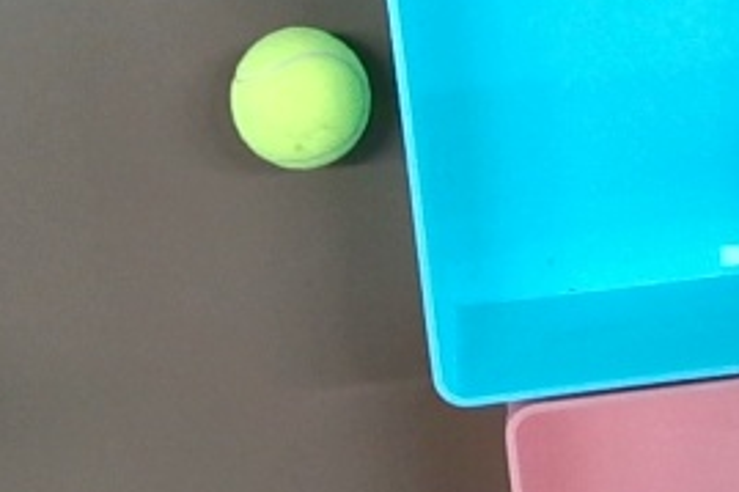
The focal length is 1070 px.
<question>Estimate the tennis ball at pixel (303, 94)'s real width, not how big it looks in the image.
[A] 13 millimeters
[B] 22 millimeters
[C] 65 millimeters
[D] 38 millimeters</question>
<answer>C</answer>
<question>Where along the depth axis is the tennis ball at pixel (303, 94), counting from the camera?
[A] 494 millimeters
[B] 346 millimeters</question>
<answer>A</answer>
